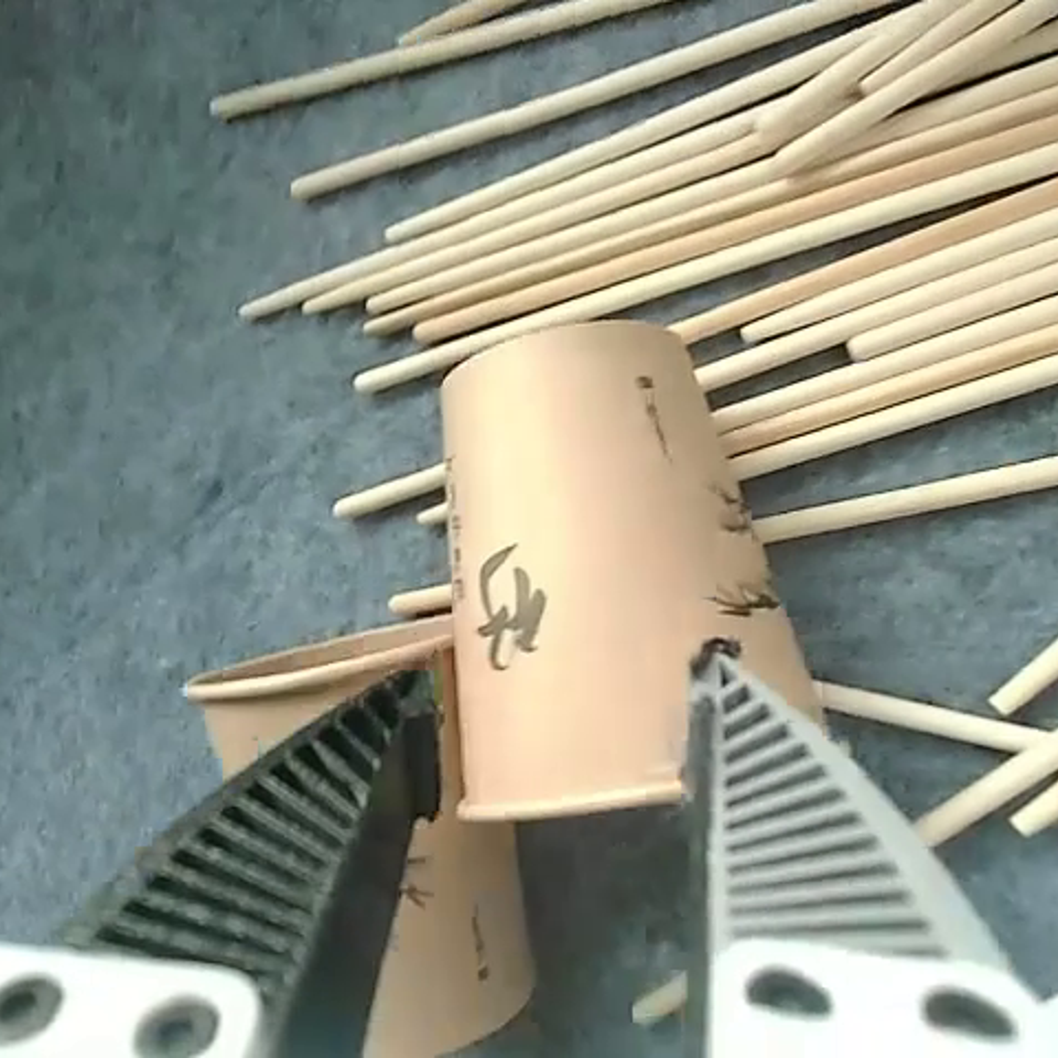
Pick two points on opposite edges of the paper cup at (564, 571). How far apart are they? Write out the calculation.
Actual size: about 5.8 cm
Edges: (452, 587), (760, 544)
Size in pixels = sqrt((760 - 452)^2 + (587 - 544)^2) = 311 px
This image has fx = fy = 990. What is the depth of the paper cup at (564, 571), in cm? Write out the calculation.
Distance = focal length * actual size / size in pixels = 990 * 5.8 / 311 = 18.5 cm
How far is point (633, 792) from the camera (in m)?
0.157
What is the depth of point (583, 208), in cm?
24.0
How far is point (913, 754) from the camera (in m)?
0.208
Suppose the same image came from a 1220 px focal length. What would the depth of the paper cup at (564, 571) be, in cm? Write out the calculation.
Distance = focal length * actual size / size in pixels = 1220 * 5.8 / 311 = 22.8 cm
